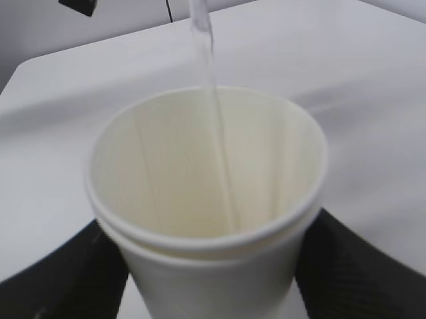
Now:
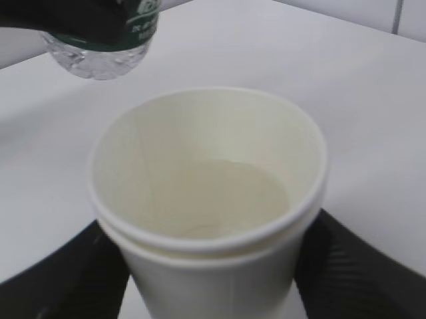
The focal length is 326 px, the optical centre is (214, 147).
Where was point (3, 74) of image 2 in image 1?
[88, 50]
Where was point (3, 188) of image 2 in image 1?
[85, 154]
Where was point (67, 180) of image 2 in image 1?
hidden
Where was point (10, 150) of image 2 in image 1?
[93, 121]
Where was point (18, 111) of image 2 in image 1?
[101, 85]
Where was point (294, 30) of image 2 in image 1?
[383, 36]
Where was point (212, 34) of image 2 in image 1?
[291, 32]
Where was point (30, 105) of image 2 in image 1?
[111, 81]
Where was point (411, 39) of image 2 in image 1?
out of view
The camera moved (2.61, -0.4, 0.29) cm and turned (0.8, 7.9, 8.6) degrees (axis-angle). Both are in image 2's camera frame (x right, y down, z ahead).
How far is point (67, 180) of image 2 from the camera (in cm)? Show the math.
In image 1: hidden, so can't triangulate
Depth by eye ≈ 30.9 cm
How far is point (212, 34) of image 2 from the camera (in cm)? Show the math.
In image 1: (291, 32)
Lens distortion: small
Corrected for the turn = (291, 32) rotated by (-0.8, -7.9, -8.6) degrees = (228, 33)
Disparity in x = 228 - 212 = 16 px
Pixels from centre = 228 - 214 = 14 px
Depth = (focal length × move right - pixels from centre × move ahead) / disparity = (326 × 2.61 - 14 × 0.29) / 16 = (850.86 - 4.06) / 16 = 846.8 / 16 = 52.9 cm
